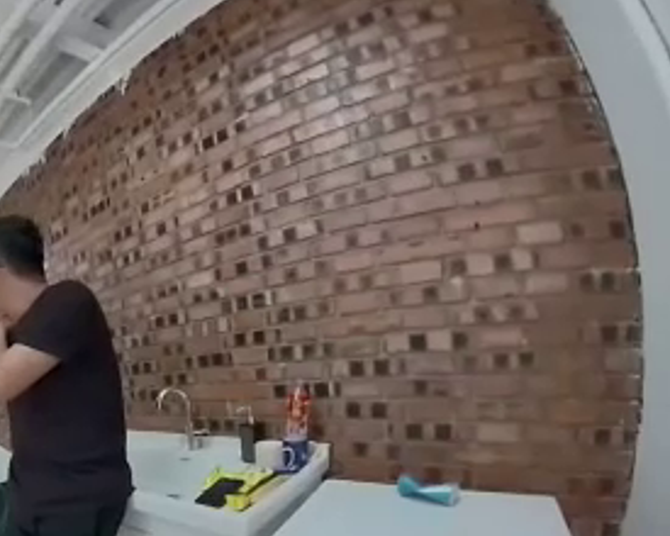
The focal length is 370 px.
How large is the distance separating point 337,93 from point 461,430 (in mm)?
1017

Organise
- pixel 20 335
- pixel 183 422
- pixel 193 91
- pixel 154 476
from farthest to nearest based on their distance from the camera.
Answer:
pixel 193 91 > pixel 183 422 > pixel 154 476 > pixel 20 335

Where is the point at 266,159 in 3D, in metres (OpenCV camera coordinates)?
(-0.205, -0.361, 1.276)

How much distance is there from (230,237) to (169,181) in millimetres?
388

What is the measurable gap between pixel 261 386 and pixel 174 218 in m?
0.729

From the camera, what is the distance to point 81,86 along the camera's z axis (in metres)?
1.548

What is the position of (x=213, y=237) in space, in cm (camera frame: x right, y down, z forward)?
(-41.5, -12.2, 131.0)

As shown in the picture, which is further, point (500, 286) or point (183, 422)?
point (183, 422)

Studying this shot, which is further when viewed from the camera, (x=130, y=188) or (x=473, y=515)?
(x=130, y=188)

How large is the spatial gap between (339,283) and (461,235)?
0.353 metres

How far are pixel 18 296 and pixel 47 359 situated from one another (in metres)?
0.204

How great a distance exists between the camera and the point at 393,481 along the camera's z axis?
3.330 ft

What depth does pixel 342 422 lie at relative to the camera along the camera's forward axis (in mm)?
1087

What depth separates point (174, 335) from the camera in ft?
4.344

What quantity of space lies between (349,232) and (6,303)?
3.131 feet

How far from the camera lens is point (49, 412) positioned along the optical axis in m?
0.613

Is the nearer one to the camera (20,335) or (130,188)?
(20,335)

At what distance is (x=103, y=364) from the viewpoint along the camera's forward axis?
0.745 m

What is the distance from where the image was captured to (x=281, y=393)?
1.157 m

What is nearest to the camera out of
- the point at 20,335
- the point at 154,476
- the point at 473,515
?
the point at 20,335

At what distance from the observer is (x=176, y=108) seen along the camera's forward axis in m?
1.432

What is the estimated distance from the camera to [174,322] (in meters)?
1.330

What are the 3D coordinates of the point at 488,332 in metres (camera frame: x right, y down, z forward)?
(0.399, 0.144, 1.009)
